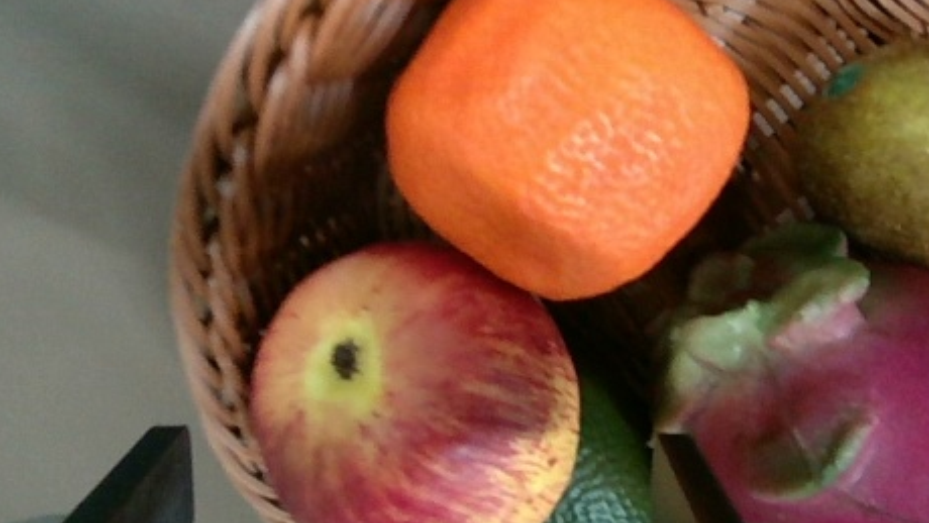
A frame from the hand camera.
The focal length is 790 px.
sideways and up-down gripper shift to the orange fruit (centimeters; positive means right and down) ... +2.8, -7.6
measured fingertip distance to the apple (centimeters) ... 2.8
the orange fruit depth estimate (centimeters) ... 14.4
